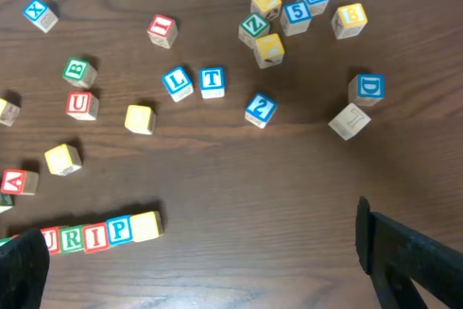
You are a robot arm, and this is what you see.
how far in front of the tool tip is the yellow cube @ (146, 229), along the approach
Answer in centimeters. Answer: 21.0cm
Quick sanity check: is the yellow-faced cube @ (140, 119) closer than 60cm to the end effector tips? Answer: Yes
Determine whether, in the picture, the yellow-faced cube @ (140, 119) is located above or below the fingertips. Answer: Above
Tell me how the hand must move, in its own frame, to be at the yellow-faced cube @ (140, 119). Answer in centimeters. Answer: Left: 7.2cm, then down: 7.0cm, then forward: 29.2cm
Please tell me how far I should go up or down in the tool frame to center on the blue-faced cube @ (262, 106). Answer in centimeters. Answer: Down: 5.1cm
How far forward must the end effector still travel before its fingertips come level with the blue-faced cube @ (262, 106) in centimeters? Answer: 28.8cm
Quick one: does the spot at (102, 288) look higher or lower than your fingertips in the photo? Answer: Lower
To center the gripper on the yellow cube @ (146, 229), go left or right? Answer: Left
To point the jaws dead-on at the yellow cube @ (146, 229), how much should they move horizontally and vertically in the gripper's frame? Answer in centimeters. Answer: Left: 5.8cm, then down: 17.6cm
